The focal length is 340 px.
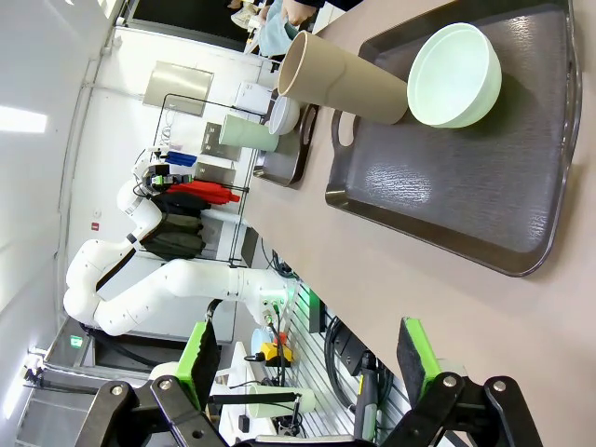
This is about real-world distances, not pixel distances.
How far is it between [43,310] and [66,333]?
707 mm

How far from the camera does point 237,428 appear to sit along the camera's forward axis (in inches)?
44.08

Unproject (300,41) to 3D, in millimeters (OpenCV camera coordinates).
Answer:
(-3, -239, 381)

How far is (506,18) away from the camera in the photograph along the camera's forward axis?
0.858ft

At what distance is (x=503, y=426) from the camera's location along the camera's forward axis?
0.072m

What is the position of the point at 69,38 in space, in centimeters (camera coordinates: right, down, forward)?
(-237.9, -196.0, 245.5)

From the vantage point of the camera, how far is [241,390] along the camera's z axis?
108.1 centimetres

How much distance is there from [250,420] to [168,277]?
0.576 m

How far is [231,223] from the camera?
4473 millimetres

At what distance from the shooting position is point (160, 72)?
12.265 feet

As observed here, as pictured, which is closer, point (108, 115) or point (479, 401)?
point (479, 401)

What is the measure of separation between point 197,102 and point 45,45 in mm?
2174

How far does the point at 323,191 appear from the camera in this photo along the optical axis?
62.2 centimetres

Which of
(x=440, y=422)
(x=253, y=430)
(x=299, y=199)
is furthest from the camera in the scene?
(x=253, y=430)

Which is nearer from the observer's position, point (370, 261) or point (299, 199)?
point (370, 261)

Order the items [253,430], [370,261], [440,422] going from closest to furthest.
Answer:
1. [440,422]
2. [370,261]
3. [253,430]

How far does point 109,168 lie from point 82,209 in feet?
2.211

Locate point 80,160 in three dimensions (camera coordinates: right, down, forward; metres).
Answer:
(-2.858, -0.902, 3.643)

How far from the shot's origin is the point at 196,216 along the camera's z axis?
4.272 meters

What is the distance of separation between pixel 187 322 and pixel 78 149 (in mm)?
2776

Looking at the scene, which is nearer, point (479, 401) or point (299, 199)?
point (479, 401)

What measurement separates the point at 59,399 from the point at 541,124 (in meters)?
4.468

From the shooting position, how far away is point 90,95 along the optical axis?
11.463 ft
